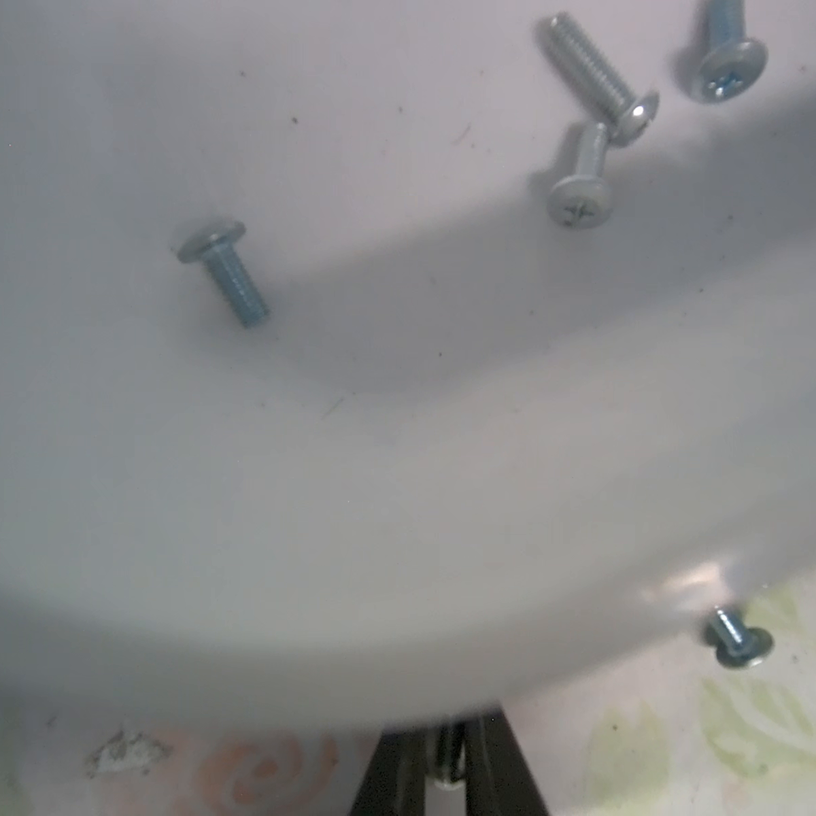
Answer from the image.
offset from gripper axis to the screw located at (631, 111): 0.036 m to the right, then 0.100 m up.
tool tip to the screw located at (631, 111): 0.115 m.
